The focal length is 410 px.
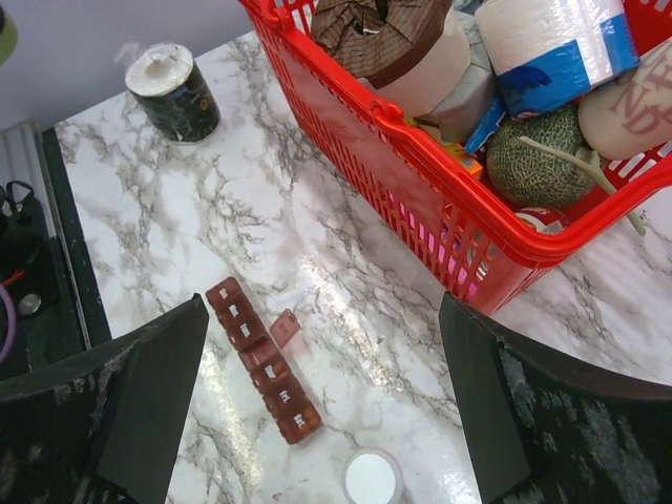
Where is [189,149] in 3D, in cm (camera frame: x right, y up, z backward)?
(-22.9, 16.0, -62.9)

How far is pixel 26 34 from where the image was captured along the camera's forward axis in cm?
62.1

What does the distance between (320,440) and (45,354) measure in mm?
355

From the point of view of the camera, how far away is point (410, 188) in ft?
1.144

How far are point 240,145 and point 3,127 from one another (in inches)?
17.42

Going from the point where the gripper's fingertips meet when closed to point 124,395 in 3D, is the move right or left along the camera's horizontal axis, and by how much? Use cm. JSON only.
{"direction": "left", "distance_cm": 4.3}

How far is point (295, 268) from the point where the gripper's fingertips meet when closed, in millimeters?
364

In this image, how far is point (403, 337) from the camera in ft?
1.482

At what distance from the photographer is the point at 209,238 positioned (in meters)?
0.547

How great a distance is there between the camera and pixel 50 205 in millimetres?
607

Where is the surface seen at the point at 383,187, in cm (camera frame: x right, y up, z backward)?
(4.5, 6.7, -41.7)

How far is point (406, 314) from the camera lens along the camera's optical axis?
0.463 metres

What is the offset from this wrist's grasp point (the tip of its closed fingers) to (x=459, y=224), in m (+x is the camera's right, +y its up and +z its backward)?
(0.097, 0.042, -0.161)

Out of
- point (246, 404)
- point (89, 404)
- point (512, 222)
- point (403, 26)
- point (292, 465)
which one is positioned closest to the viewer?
point (89, 404)

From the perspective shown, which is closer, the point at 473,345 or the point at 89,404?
the point at 89,404

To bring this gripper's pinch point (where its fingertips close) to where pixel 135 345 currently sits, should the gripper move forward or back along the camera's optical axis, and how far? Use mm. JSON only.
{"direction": "back", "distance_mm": 49}

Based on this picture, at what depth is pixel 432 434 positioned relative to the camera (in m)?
0.403

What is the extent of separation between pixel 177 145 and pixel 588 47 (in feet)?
1.796

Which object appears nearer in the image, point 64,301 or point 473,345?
point 473,345

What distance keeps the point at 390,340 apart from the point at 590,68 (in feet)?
1.021

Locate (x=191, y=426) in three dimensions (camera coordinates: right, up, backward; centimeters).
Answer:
(-15.7, -18.4, -43.6)

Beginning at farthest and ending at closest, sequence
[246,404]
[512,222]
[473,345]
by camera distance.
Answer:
[246,404] → [512,222] → [473,345]

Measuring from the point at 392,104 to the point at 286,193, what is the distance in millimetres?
309

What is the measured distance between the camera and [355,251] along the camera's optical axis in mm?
510

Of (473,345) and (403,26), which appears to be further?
(403,26)

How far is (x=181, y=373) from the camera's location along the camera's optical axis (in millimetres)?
125

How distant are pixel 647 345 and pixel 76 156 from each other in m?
0.816
